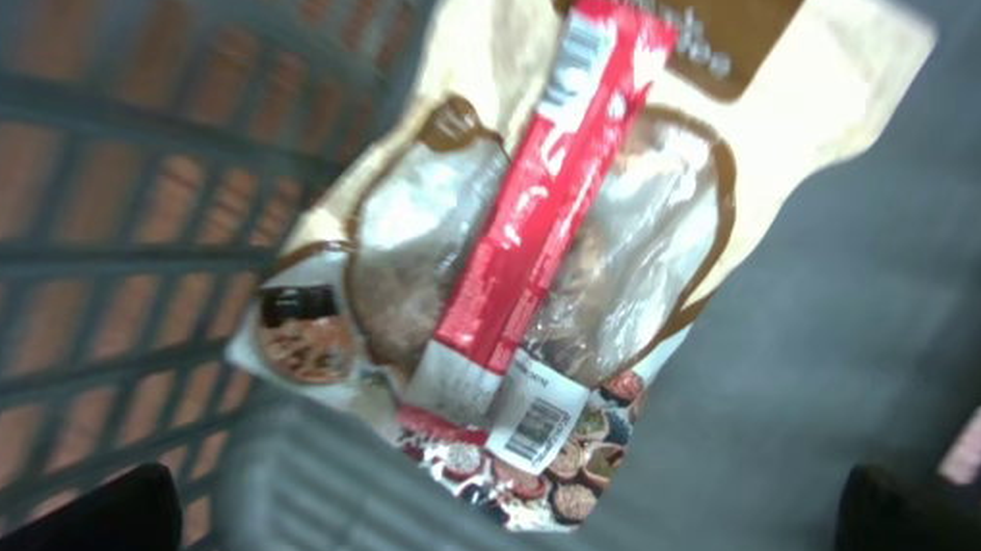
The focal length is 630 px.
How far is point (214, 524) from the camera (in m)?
0.264
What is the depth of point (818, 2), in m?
0.207
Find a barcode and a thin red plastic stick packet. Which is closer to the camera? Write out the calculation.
Barcode: pixel (544, 420), depth ≈ 22.2 cm
Thin red plastic stick packet: pixel (617, 43), depth ≈ 19.9 cm
Comparison: 19.9 < 22.2
Answer: thin red plastic stick packet
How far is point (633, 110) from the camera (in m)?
0.202
